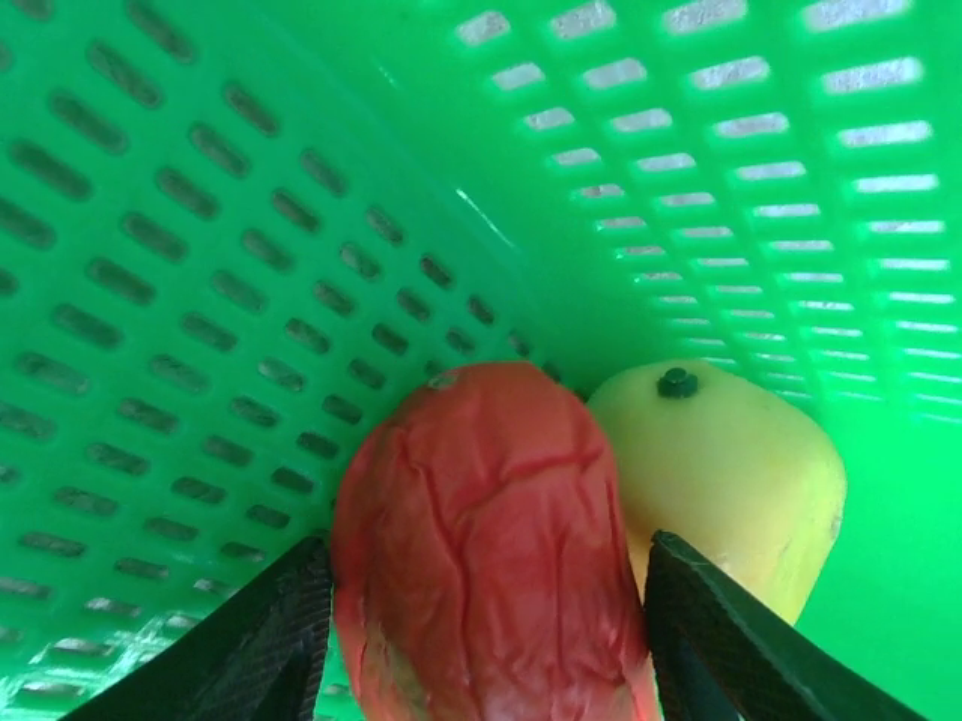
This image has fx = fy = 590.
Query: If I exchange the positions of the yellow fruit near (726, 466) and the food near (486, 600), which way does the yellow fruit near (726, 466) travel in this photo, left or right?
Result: left
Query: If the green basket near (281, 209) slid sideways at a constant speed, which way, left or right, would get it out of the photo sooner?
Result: left
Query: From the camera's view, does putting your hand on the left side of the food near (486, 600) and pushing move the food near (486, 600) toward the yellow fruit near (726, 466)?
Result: yes
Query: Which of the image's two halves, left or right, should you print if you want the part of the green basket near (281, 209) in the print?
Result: left
